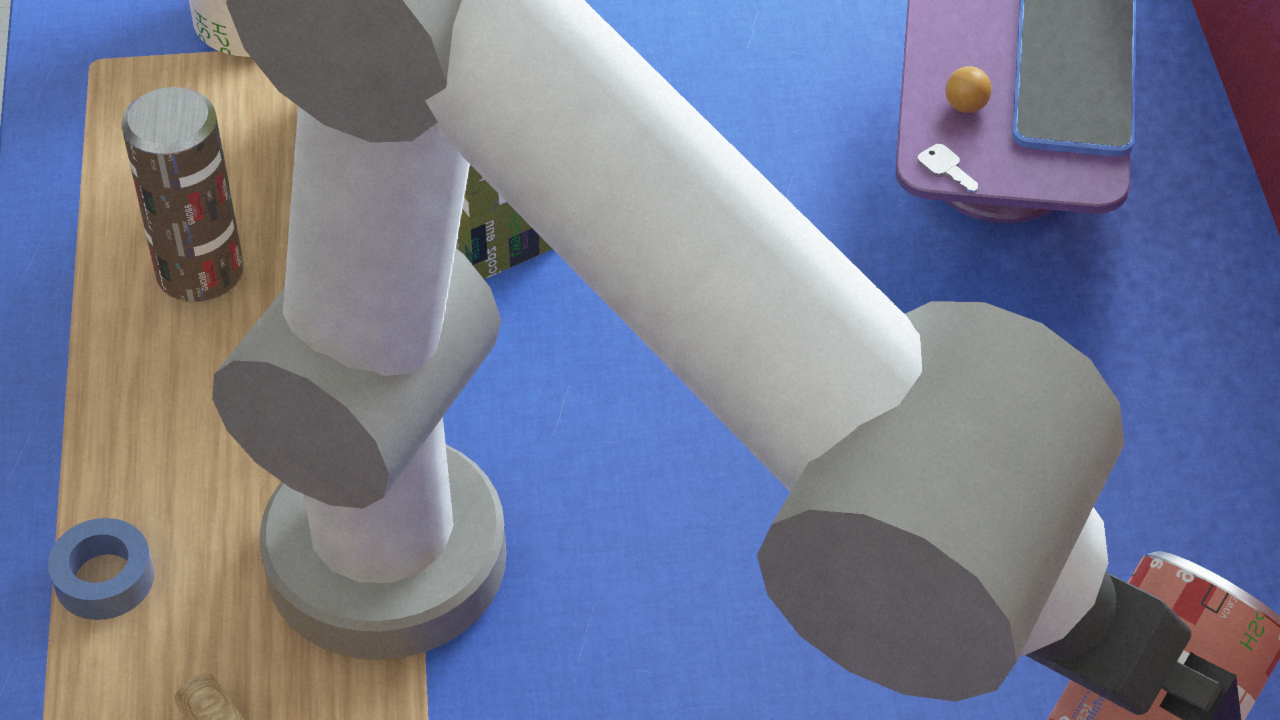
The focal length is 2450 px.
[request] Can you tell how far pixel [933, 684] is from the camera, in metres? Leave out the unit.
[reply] 0.89
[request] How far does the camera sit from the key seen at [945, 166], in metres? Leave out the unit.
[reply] 1.41
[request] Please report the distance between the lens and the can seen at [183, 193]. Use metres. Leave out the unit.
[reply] 1.39
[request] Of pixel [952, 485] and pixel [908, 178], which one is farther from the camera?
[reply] pixel [908, 178]
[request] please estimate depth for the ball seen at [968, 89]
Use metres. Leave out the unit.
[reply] 1.43
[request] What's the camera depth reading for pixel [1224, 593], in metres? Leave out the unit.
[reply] 1.06
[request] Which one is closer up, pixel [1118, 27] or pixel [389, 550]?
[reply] pixel [389, 550]
